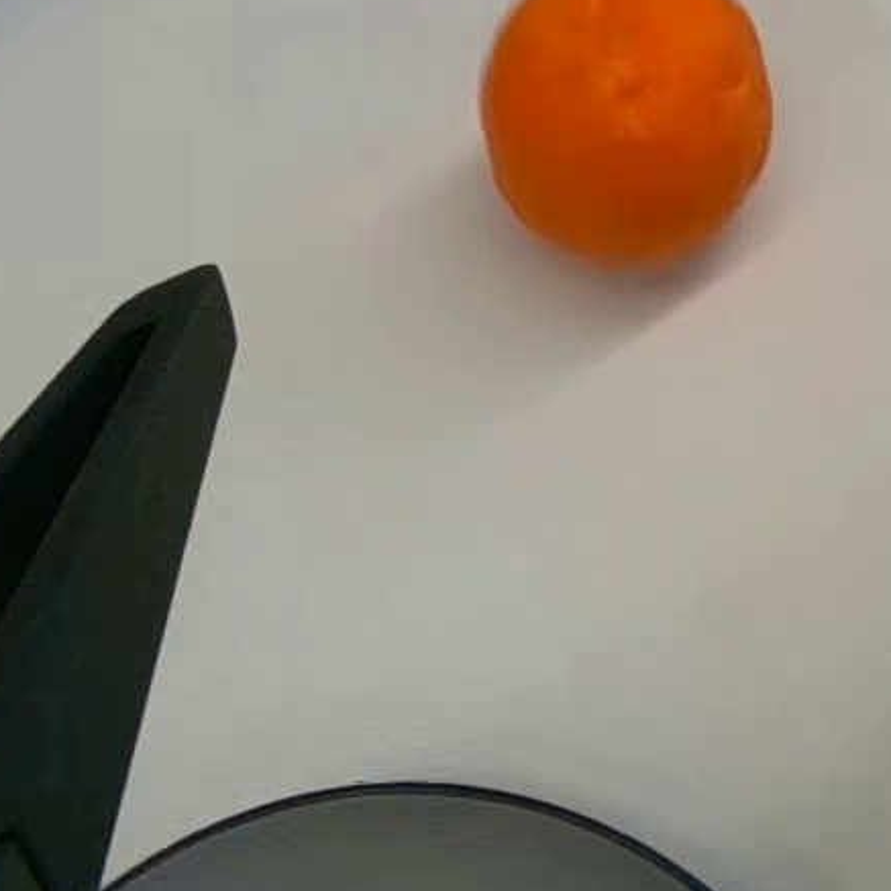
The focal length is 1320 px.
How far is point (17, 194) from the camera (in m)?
0.37
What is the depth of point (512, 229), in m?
0.37
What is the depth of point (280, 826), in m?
0.30
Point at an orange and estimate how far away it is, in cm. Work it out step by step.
Location: (629, 74)
Edge pixels: (482, 110), (769, 110)
Size in pixels = 769 - 482 = 287 px
Real size ≈ 6.9 cm
Distance = focal length * real size / size in pixels = 1320 * 6.9 / 287 = 31.7 cm
